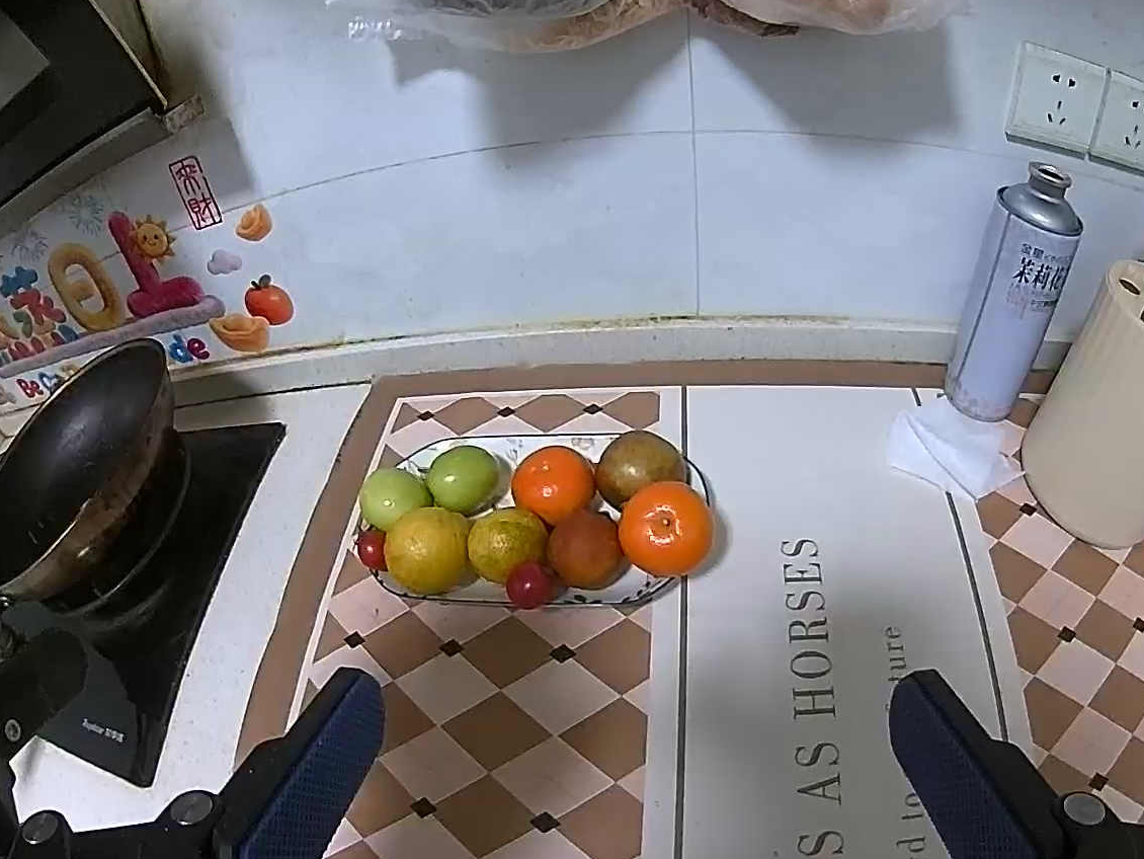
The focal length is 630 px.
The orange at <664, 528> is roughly 61 millimeters across.
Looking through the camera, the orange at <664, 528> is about 393 millimeters away.
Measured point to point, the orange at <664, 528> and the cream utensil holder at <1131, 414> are 354 millimeters apart.
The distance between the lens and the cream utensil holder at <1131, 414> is 345 millimeters.
